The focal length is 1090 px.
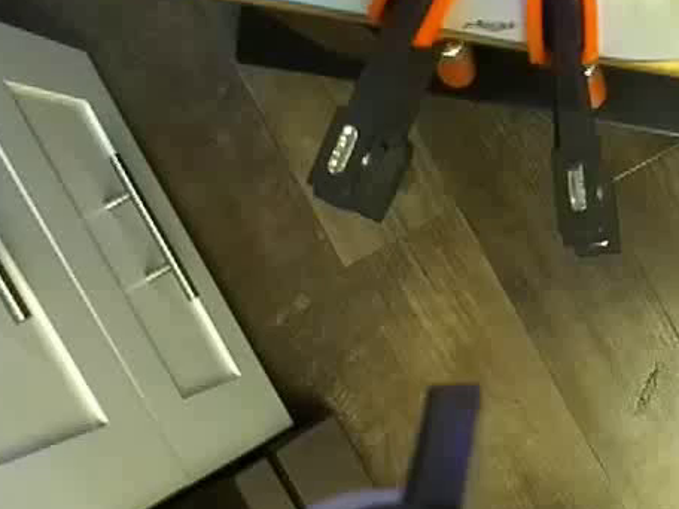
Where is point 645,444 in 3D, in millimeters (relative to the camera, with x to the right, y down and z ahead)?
(360, 226, 1253)

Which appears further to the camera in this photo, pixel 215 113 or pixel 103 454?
pixel 215 113

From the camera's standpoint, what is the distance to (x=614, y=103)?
117.1 centimetres

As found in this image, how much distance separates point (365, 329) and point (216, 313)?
19.8 centimetres

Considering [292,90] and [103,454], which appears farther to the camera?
[292,90]

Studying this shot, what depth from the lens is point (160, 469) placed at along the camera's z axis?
2.996 ft

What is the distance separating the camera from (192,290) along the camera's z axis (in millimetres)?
1187

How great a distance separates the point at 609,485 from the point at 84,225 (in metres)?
0.653

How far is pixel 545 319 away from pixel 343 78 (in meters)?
0.363

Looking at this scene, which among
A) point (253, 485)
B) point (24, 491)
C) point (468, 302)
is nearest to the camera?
point (24, 491)

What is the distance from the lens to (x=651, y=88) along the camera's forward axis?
1.161 metres

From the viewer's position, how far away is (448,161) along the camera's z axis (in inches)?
51.22

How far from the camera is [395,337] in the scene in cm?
132.0

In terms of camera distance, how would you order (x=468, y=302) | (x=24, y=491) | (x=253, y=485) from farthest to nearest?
(x=468, y=302) > (x=253, y=485) > (x=24, y=491)

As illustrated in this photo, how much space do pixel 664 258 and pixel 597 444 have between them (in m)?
0.237

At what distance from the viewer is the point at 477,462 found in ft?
4.270

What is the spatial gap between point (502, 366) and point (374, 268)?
0.192 metres

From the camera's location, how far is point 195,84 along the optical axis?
4.494 feet

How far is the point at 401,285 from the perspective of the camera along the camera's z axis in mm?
1317

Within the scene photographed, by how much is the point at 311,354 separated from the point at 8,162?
0.467 meters

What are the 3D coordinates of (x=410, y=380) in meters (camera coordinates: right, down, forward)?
(0.084, 0.151, 1.317)

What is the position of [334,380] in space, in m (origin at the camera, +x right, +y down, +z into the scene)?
(-0.005, 0.152, 1.339)

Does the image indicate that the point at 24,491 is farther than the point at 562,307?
No
